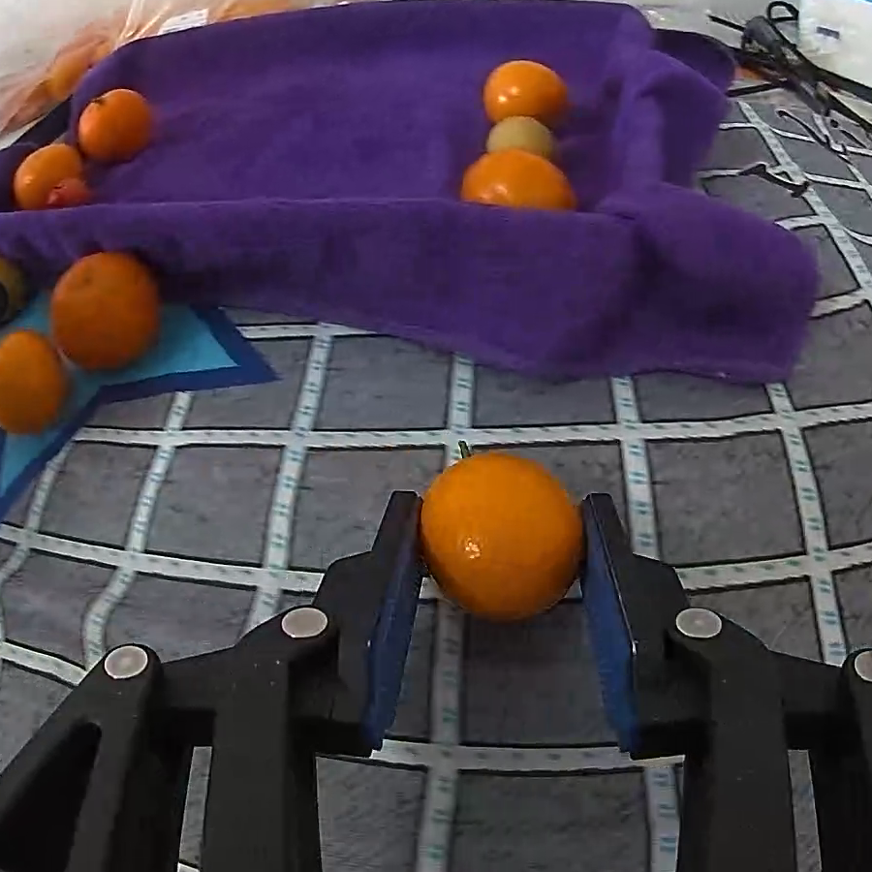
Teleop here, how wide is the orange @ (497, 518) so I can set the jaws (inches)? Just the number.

1.1

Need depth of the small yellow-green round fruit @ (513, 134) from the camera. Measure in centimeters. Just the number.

20.5

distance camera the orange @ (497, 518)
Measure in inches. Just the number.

4.0

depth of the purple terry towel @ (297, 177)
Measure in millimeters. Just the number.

224

